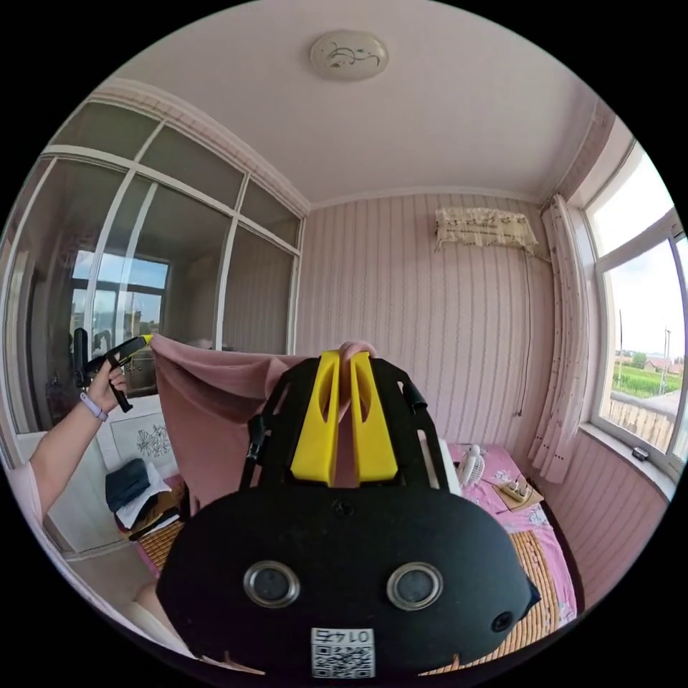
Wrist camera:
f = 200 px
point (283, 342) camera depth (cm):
204.8
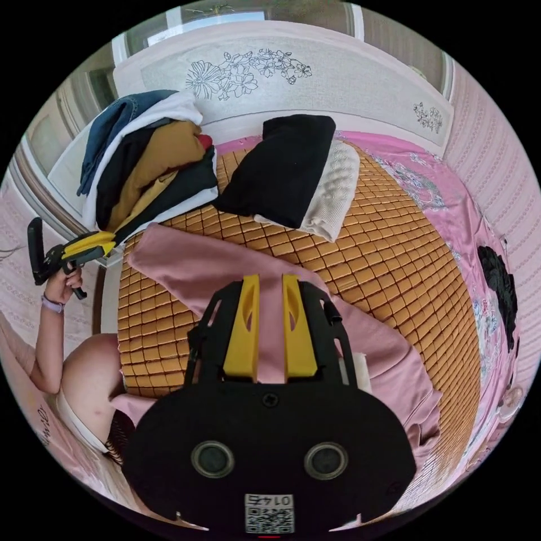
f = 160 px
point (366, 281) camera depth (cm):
24.9
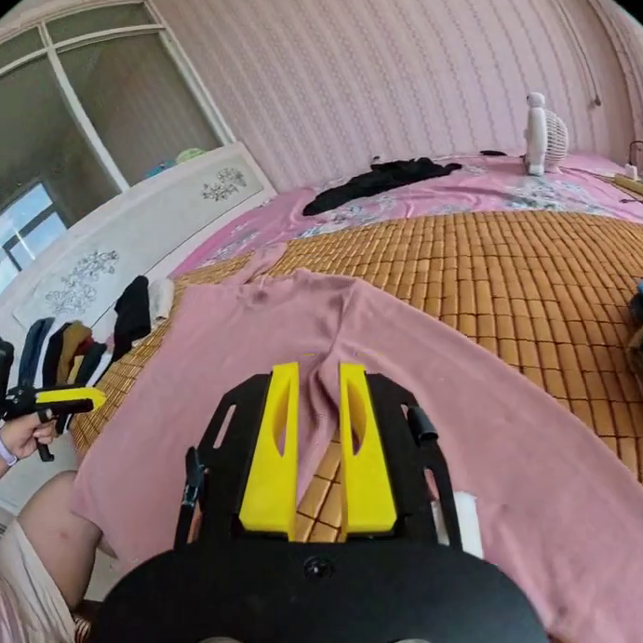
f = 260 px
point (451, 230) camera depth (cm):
50.2
